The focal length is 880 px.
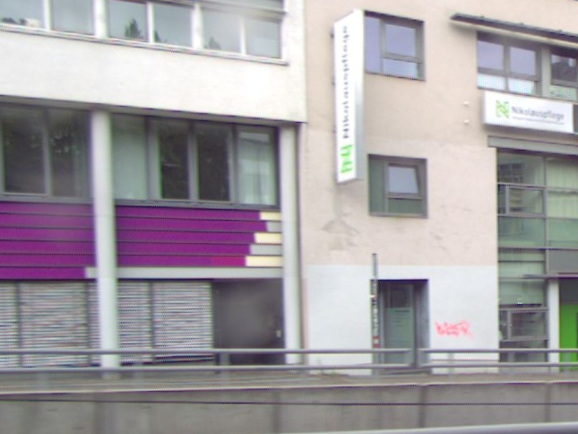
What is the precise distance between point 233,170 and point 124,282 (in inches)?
155

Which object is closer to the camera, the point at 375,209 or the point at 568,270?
the point at 375,209

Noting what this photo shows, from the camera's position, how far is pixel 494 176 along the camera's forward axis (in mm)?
26071

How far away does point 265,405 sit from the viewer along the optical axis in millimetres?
10918

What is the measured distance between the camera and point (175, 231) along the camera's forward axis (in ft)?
76.2

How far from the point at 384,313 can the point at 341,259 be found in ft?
7.14

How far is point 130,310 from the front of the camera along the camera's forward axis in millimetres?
22828

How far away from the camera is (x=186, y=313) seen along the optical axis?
23.3 meters

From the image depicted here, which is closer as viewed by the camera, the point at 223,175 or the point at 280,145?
the point at 280,145

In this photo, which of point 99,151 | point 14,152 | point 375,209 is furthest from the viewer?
point 14,152

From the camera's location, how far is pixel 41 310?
22.3 m

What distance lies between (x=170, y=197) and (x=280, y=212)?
8.67ft

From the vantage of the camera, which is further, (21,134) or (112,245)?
(21,134)

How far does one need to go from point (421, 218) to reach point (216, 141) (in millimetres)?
6897

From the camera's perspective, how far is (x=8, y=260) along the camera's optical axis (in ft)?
72.3

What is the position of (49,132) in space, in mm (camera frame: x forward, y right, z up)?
(26978, -6287, 2102)

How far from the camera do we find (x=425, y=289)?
2455 centimetres

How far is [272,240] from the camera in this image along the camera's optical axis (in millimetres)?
23920

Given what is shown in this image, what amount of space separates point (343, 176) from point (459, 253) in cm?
404

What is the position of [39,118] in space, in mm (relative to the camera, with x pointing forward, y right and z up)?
(22808, -5508, 2049)

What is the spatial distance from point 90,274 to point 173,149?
709 centimetres

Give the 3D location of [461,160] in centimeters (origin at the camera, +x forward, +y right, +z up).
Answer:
(2528, 490, 160)

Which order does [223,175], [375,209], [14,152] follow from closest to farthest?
[375,209]
[14,152]
[223,175]
